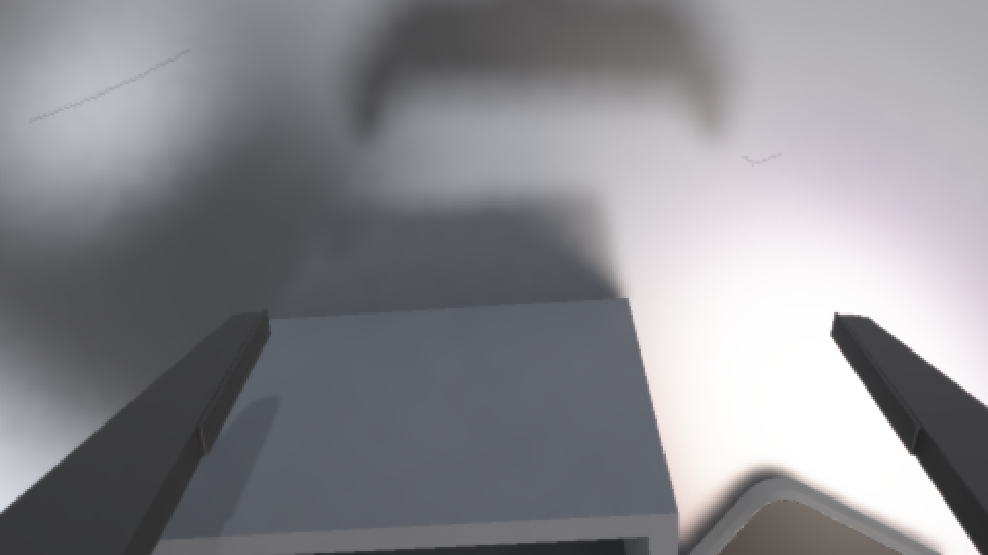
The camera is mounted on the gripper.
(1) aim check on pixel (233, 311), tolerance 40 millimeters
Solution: no
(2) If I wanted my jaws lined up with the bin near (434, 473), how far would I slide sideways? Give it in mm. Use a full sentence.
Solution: Relative to the jaws, the side-to-side position of the bin near (434, 473) is 21 millimeters to the left.
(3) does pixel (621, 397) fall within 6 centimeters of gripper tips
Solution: yes
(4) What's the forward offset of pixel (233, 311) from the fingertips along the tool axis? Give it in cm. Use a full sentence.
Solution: The along-axis distance from the fingertips to pixel (233, 311) works out to 5.6 centimeters.
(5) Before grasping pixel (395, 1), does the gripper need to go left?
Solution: yes
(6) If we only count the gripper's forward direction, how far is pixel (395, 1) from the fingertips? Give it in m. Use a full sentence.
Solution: The approach depth from the fingertips to pixel (395, 1) is about 0.055 meters.
